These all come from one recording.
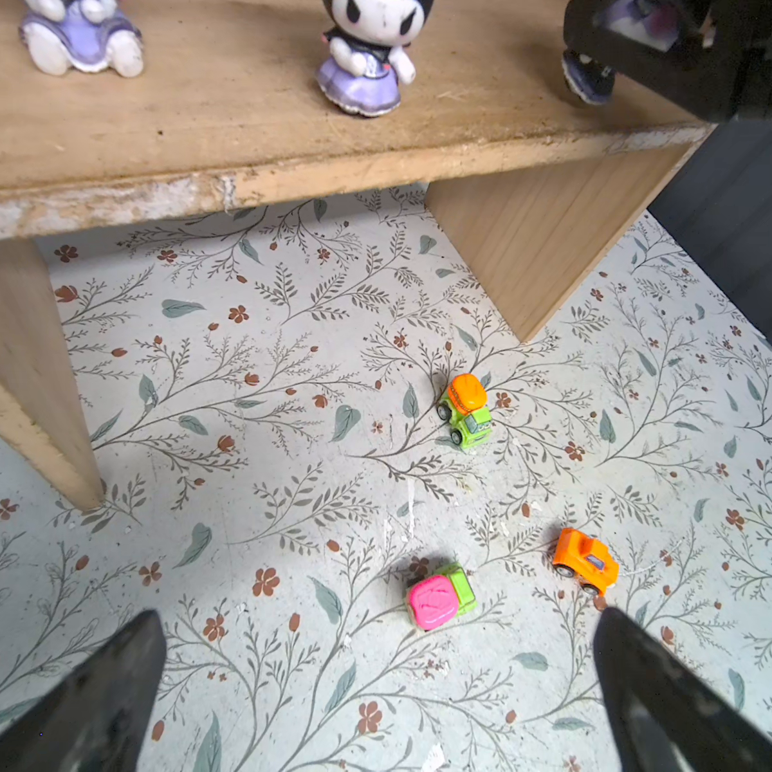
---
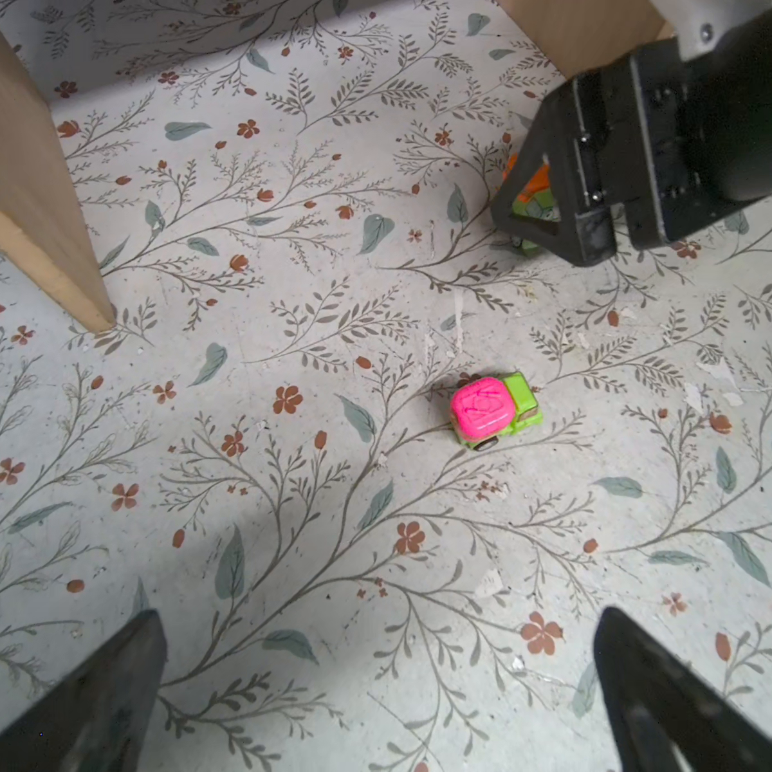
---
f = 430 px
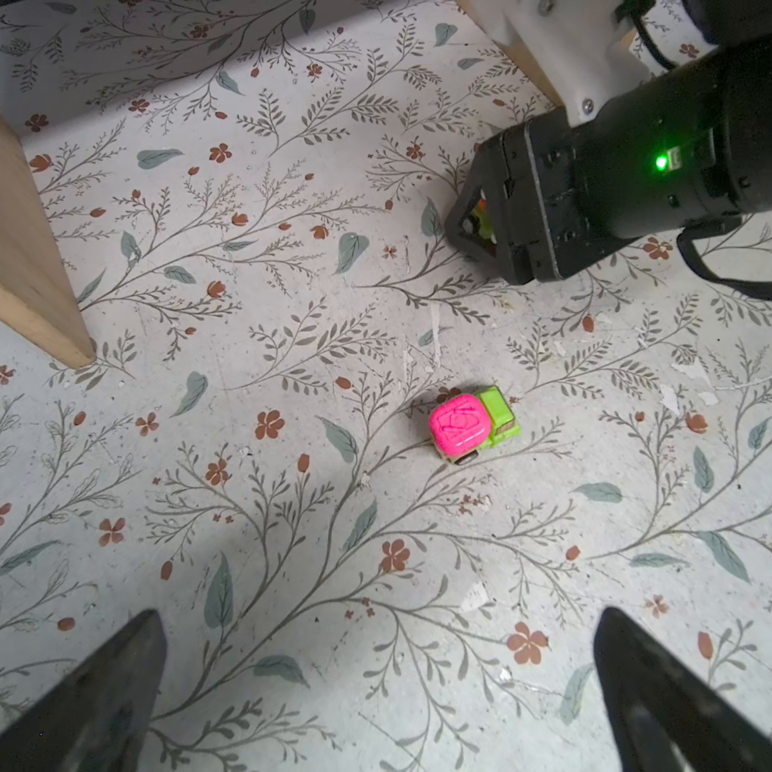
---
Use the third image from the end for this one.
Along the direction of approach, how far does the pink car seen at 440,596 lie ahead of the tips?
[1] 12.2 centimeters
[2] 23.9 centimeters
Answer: [1]
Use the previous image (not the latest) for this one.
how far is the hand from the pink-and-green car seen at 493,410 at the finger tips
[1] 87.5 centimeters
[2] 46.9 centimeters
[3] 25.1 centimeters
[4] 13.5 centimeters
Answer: [4]
